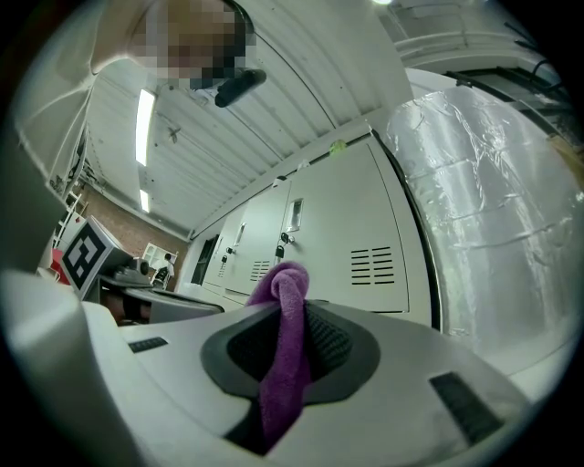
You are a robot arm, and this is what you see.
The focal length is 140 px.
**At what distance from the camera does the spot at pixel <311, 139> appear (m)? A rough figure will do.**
The distance between the lens and the spot at pixel <311, 139> is 1.29 m.

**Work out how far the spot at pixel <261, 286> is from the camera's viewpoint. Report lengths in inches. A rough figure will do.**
The camera is separated from the spot at pixel <261, 286> by 5 in.

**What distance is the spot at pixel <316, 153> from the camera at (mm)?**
In this image, the depth of the spot at pixel <316, 153> is roughly 1252 mm.

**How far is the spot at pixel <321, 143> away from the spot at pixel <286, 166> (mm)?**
In the real scene, the spot at pixel <321, 143> and the spot at pixel <286, 166> are separated by 468 mm, point to point.

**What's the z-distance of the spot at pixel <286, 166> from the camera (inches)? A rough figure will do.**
The camera is separated from the spot at pixel <286, 166> by 58 in.

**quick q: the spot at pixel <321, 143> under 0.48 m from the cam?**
no

